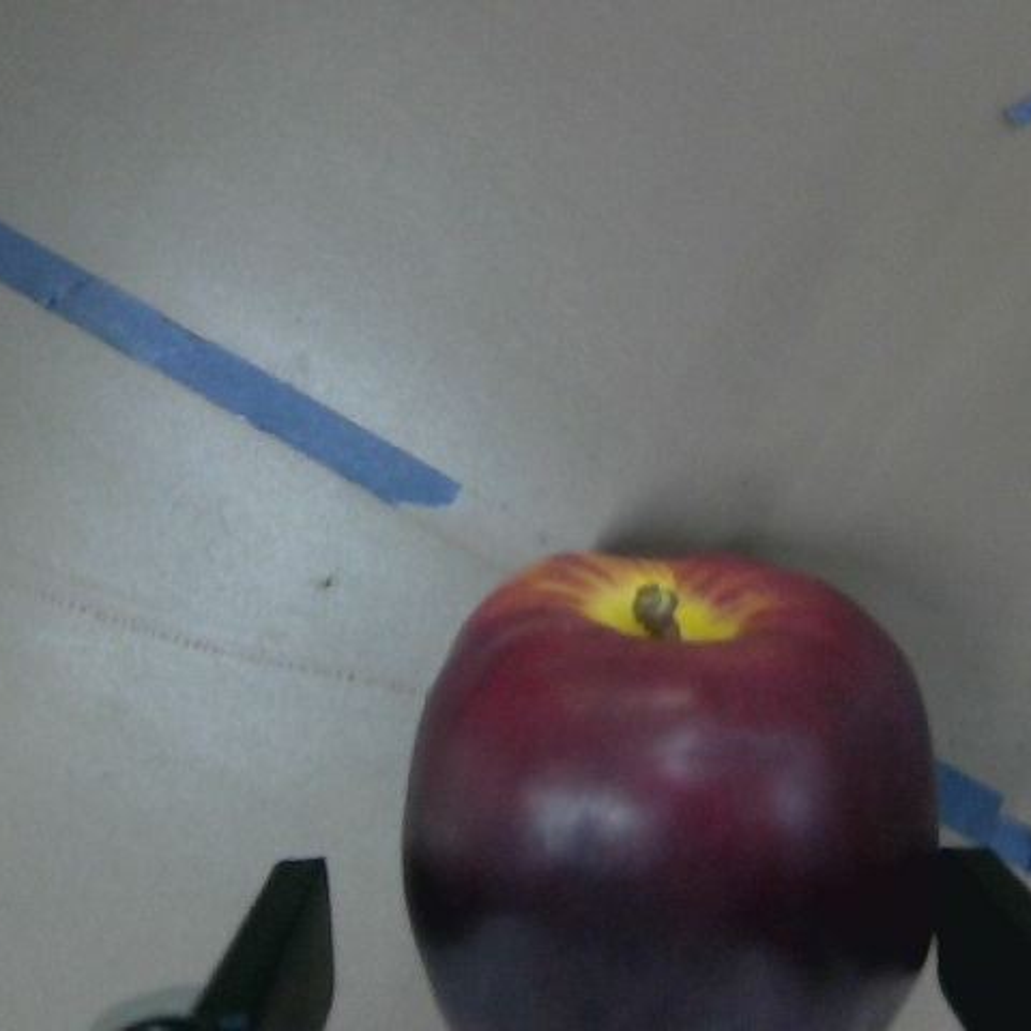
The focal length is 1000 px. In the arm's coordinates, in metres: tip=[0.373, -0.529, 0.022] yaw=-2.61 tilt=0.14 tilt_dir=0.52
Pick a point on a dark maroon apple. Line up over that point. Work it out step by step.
Dark maroon apple: pixel (671, 828)
Going straight down, the gripper lands at: (627, 875)
Gap right in the image ≈ 0.008 m
Gap up in the image ≈ 0.025 m
Image right, in the arm's axes = (cos(yaw), sin(yaw)) = (cos(-2.61), sin(-2.61)) = (-0.862, -0.507)
Image up, in the arm's axes = (-sin(yaw), cos(yaw)) = (0.507, -0.862)
Move = gap right × image right + gap up × image up = 0.008 × (-0.862, -0.507) + 0.025 × (0.507, -0.862) = (0.006, -0.026) m
New position = tip + move = (0.373, -0.529) + (0.006, -0.026) = (0.379, -0.555) m
Distance to move = √(0.006² + (-0.026)²) = 0.027 m
Lined up before the move (within 0.02 m)? 0.027 ≥ 0.02, so no
